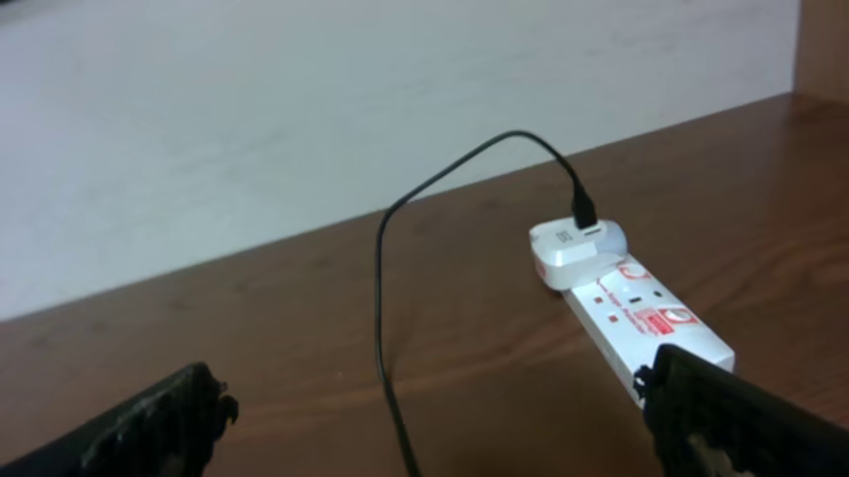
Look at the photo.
The width across the white adapter at (579, 253) works out to 0.069 m.
In camera coordinates, the white adapter at (579, 253) has a depth of 0.325 m.
